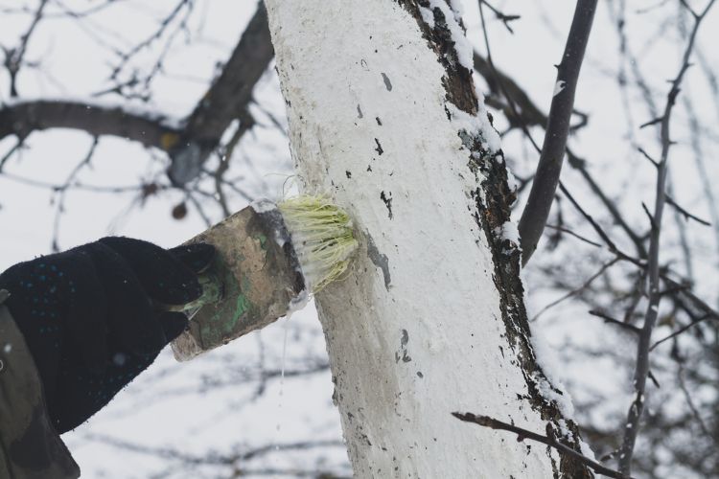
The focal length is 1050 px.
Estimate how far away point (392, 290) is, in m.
0.896
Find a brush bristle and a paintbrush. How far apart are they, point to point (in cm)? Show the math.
Brush bristle: at (319, 238), depth ≈ 94.4 cm
Paintbrush: at (265, 268), depth ≈ 97.2 cm
Offset in the image plane ≈ 5.9 cm
Depth offset = 97.2 - 94.4 = 2.8 cm
Distance = √(offset in the image plane² + depth offset²) = √(5.9² + 2.8²) = 6.5 cm
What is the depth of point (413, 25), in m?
0.955
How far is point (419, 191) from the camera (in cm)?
90.2
